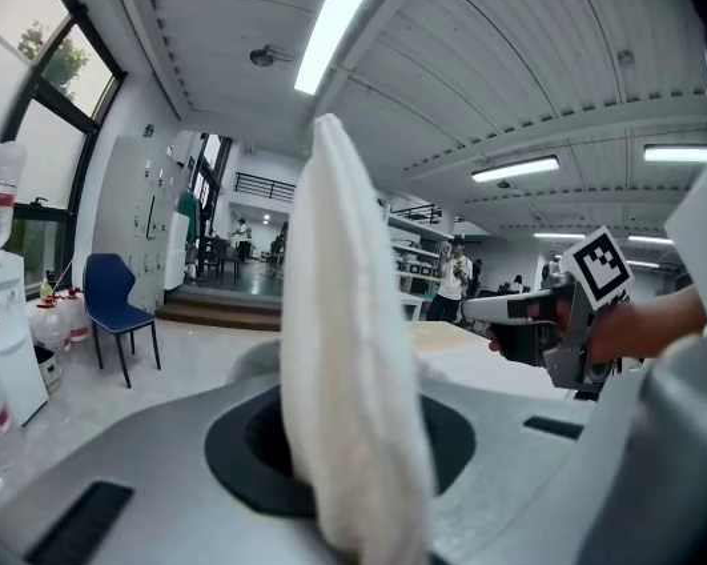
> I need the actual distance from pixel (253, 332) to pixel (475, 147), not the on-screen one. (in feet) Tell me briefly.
About 12.2 ft.
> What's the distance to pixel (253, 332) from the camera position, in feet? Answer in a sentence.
The camera is 7.3 ft from pixel (253, 332).
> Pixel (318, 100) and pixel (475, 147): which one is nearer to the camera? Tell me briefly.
Looks like pixel (318, 100).
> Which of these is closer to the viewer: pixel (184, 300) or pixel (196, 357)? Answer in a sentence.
It looks like pixel (196, 357) is nearer.
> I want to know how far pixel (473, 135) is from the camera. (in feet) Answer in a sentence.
The depth is 6.5 ft.
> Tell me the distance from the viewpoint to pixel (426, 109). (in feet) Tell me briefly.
5.8 ft.
